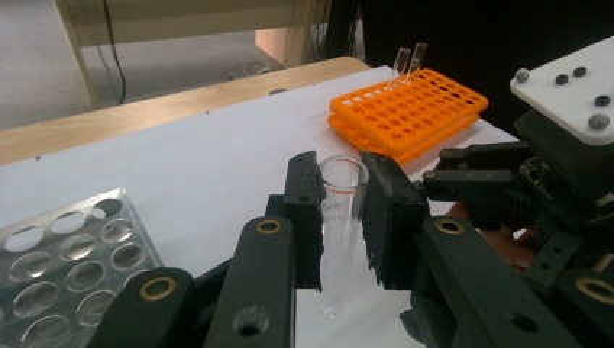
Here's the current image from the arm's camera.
Estimate depth: the spot at 18,105. (in cm)
Answer:
About 146.8 cm
Which one is deeper in the image, the spot at 32,60 or the spot at 93,192?
Answer:
The spot at 32,60
is the spot at 25,176 closer than 10 cm to the camera
Answer:
No
camera to the spot at 561,19 distance pls
(in cm)
Answer:
About 83.0 cm
